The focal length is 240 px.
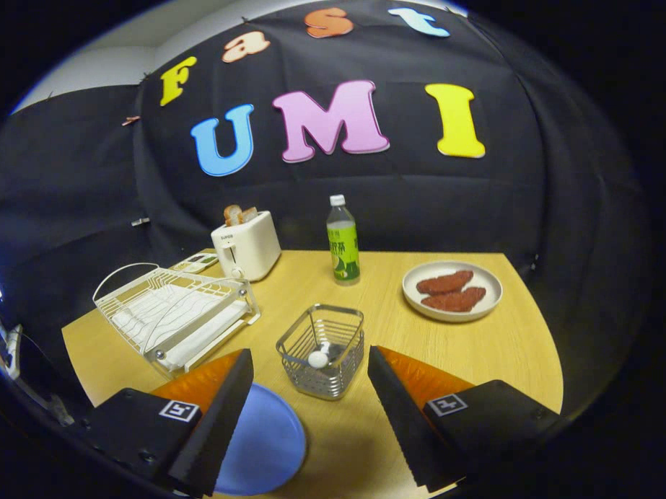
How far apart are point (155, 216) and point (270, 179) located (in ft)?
2.262

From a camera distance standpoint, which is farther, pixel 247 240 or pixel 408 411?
pixel 247 240

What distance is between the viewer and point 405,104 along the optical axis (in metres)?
0.550

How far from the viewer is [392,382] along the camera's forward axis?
9.6 cm

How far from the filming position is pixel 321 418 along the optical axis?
20.1 centimetres

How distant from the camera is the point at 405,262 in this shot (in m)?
0.562

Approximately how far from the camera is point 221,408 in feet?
0.221

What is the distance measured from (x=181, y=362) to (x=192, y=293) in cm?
26.7

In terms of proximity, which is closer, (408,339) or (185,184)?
(408,339)

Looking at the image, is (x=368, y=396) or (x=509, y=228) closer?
(x=368, y=396)

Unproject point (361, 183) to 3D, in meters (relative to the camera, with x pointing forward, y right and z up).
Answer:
(0.681, 0.089, 0.227)

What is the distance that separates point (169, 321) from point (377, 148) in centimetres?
74.0

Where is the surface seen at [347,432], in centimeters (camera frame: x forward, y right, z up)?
(17.6, 2.2, -22.1)

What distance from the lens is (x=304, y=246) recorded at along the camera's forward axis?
81.6 centimetres

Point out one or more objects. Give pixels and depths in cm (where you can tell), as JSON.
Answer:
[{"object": "white toaster", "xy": [245, 245], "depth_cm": 52.5}, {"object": "white dish rack", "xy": [177, 311], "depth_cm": 43.0}, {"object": "white plate", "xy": [485, 276], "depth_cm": 40.2}, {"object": "blue plate", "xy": [265, 442]}, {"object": "wooden table", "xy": [493, 349], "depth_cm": 24.8}, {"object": "green bottle", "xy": [342, 242], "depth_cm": 46.5}]

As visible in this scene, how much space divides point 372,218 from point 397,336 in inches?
18.45

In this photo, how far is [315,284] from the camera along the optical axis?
1.733 feet

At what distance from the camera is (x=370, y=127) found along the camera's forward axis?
604 mm
